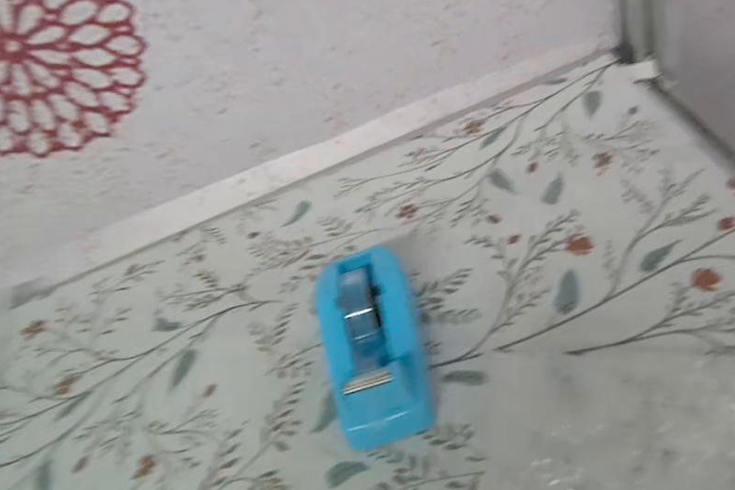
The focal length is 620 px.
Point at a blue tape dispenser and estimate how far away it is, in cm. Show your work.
Position in the image: (361, 296)
Edge pixels: (327, 359), (420, 338)
Apparent size = √((420 − 327)² + (359 − 338)²) = 95 px
Actual size ≈ 5.3 cm
Depth = focal length × actual size / apparent size = 620 × 5.3 / 95 = 34.6 cm
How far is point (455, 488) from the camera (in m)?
0.31
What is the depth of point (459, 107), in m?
0.54
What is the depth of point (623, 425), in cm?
30.7
